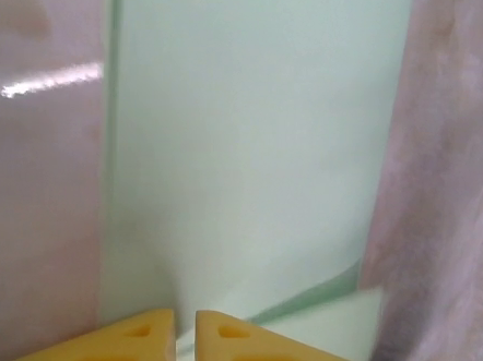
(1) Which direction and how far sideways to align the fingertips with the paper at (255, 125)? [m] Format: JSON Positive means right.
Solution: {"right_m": 0.016}
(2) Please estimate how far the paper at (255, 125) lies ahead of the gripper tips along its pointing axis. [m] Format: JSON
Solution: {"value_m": 0.024}
